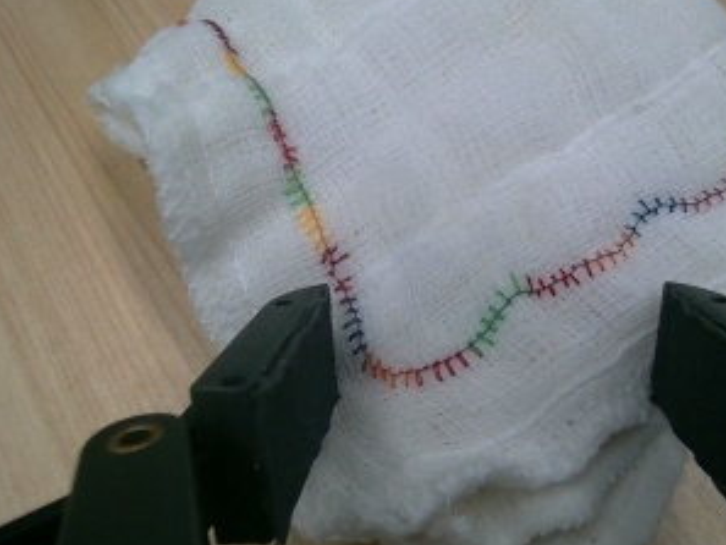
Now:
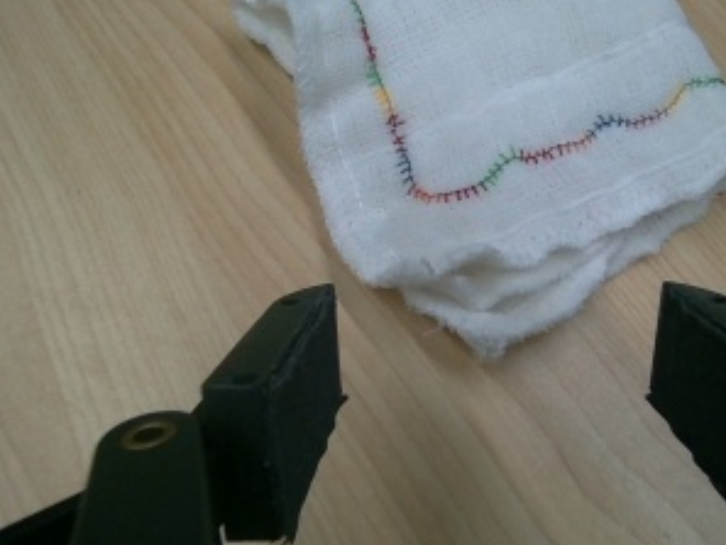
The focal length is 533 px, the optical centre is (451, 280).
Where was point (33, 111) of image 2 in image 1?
out of view
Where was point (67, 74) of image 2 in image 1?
out of view
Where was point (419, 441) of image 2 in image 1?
hidden
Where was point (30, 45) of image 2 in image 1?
out of view
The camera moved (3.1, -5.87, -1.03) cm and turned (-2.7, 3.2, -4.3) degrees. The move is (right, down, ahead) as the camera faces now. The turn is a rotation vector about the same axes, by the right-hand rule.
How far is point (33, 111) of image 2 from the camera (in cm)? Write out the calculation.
Match in image 1: out of view, so can't triangulate
Depth ≈ 16.2 cm
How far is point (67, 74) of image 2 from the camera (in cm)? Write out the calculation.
Match in image 1: out of view, so can't triangulate
Depth ≈ 16.9 cm
